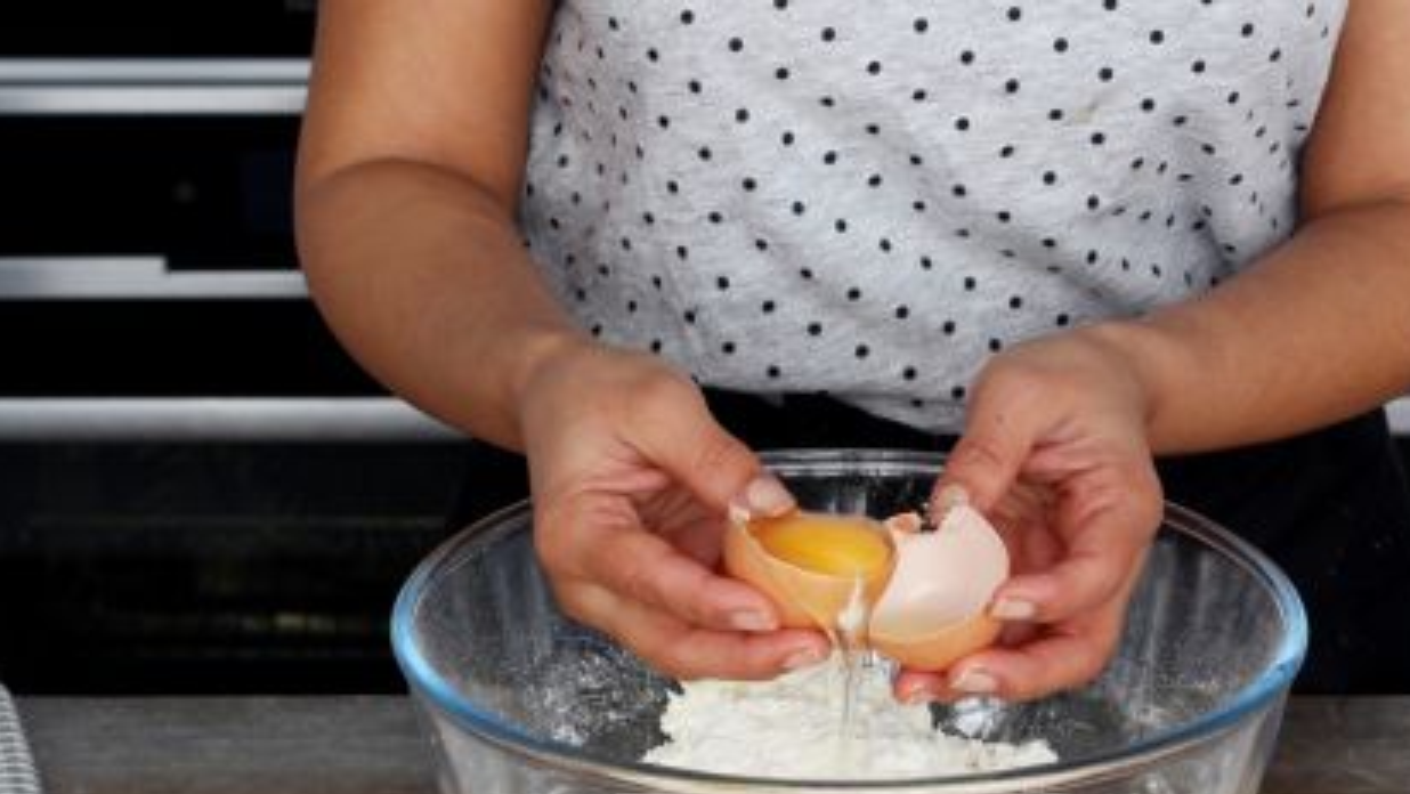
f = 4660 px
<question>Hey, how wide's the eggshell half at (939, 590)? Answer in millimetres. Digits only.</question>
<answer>46</answer>
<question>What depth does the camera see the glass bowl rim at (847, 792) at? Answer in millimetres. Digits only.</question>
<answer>1193</answer>
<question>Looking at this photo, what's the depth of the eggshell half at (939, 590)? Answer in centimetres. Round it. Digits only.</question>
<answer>127</answer>
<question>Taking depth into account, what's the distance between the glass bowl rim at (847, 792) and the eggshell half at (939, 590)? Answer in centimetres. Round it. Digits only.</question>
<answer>10</answer>
